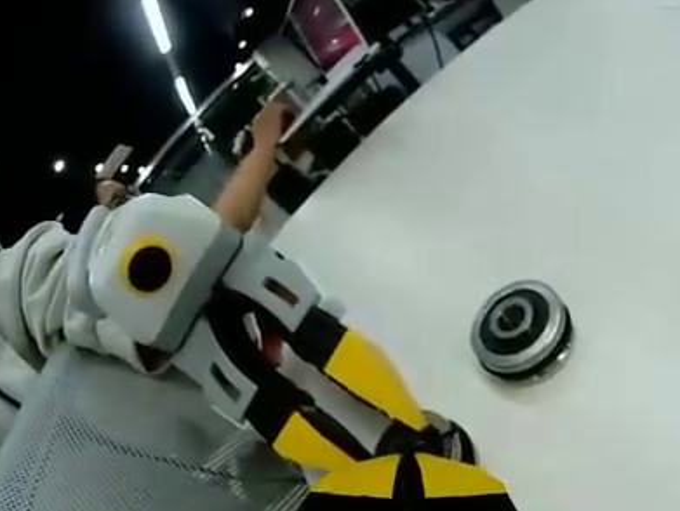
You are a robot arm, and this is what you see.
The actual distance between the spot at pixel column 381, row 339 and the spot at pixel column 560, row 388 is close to 4.8 in.
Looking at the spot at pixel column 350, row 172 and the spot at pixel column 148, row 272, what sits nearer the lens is the spot at pixel column 148, row 272.
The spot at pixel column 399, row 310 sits 9.1 in from the camera.
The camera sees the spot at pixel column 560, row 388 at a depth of 4.6 in.
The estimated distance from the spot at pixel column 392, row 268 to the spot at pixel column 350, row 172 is 11.9 in.
